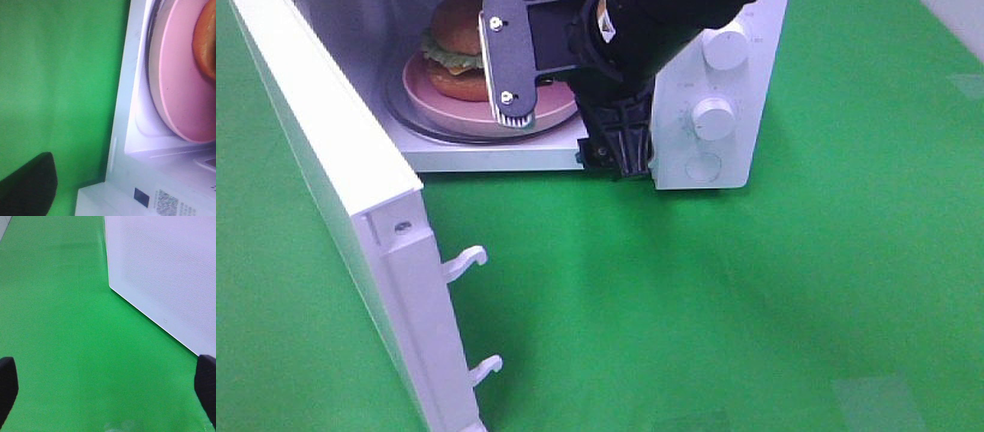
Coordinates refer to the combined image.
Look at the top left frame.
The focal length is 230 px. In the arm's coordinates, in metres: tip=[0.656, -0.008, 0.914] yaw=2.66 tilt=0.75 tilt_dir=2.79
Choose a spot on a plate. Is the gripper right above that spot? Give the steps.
Plate: pixel (188, 89)
Where the gripper would land: (32, 107)
Offset right in the image ~ 0.169 m
Offset up in the image ~ 0.001 m
Image right, in the arm's axes = (cos(yaw), sin(yaw)) = (cos(2.66), sin(2.66)) = (-0.886, 0.463)
Image up, in the arm's axes = (-sin(yaw), cos(yaw)) = (-0.463, -0.886)
Move = offset right * image right + offset up * image up = 0.169 * (-0.886, 0.463) + 0.001 * (-0.463, -0.886) = (-0.150, 0.077) m
New position = tip + move = (0.656, -0.008) + (-0.150, 0.077) = (0.506, 0.069) m
Length of the move = sqrt((-0.150)**2 + 0.077**2) = 0.169 m
Lined up (within 0.02 m)? 0.169 >= 0.02, so no
